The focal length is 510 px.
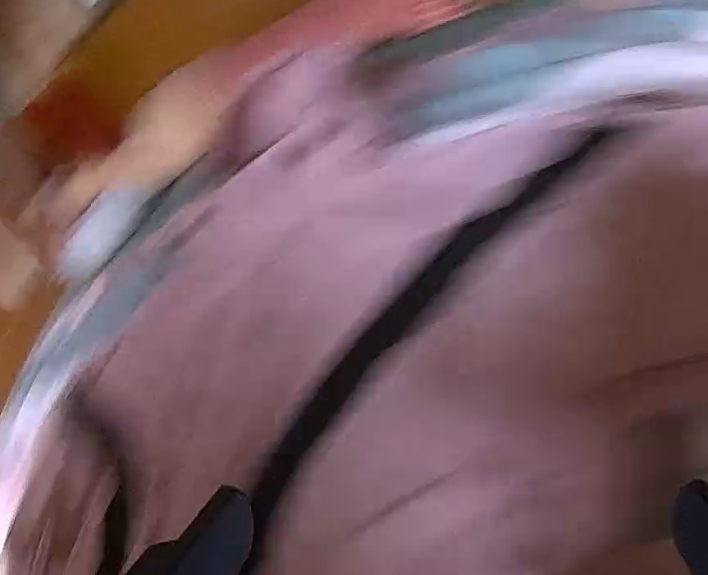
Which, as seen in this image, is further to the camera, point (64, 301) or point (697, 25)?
point (64, 301)

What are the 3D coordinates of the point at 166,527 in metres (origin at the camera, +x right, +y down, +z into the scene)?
(-0.128, 0.146, 0.283)

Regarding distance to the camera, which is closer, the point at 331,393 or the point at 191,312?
the point at 331,393

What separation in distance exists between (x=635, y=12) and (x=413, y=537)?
534 millimetres

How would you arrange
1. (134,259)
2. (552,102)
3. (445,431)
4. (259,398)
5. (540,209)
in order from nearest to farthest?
(445,431) < (540,209) < (259,398) < (552,102) < (134,259)

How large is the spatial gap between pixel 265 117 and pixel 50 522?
0.524 meters

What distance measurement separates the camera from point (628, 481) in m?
0.145

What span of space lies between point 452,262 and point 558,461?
13.5 centimetres

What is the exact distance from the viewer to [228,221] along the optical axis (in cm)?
47.9

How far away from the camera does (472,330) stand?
0.228 meters

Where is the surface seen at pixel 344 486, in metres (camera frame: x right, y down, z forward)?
(-0.006, 0.089, 0.218)

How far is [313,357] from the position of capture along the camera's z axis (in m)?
0.299

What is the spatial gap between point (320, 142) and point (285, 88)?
0.823 feet

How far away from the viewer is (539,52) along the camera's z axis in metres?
0.460

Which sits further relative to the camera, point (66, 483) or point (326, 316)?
point (66, 483)

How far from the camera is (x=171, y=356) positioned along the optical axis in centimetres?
43.0

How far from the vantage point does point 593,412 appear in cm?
16.8

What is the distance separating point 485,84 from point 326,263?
269mm

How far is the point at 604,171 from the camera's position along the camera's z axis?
9.74 inches

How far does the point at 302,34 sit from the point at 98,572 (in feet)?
3.131

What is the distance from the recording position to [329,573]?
19.1 centimetres

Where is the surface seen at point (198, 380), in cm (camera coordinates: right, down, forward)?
(-12.2, 6.7, 37.3)

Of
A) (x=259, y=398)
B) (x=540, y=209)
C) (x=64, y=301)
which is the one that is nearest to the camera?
(x=540, y=209)
